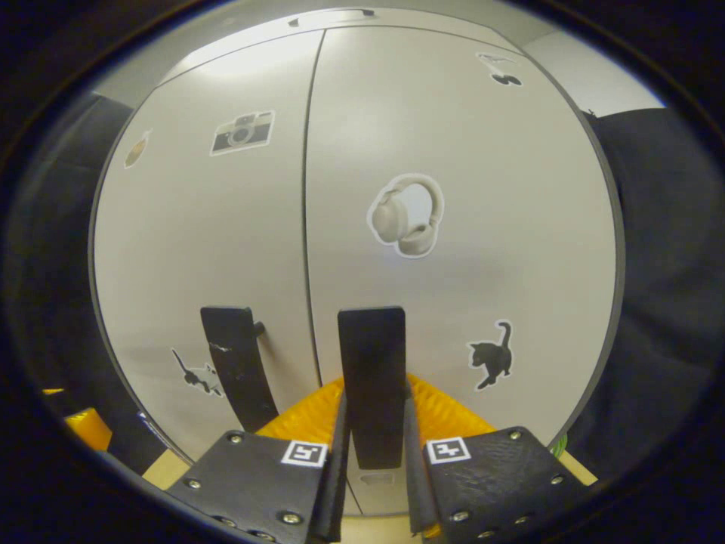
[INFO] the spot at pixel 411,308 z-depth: 13.9 cm.
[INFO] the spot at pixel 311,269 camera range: 13.8 cm.
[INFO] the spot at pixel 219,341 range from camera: 10.7 cm.
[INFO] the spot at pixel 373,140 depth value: 13.2 cm.
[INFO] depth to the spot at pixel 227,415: 14.9 cm.
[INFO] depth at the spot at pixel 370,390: 10.4 cm.
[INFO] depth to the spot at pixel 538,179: 13.2 cm.
